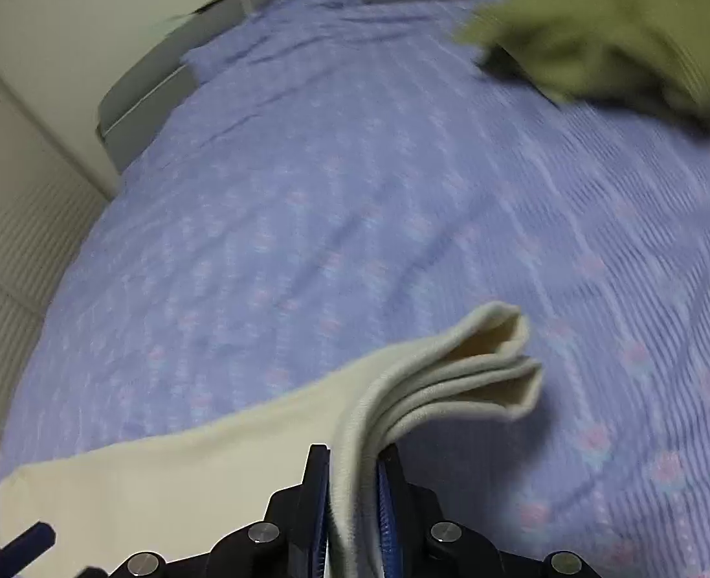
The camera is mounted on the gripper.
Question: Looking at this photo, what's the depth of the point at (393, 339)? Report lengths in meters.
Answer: 0.320 meters

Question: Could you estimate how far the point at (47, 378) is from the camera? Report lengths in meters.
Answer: 0.645 meters

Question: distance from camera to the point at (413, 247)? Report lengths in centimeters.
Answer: 38.1 centimeters

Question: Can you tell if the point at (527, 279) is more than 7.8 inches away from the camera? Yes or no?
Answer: Yes

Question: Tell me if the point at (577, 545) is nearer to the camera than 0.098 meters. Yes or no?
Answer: No

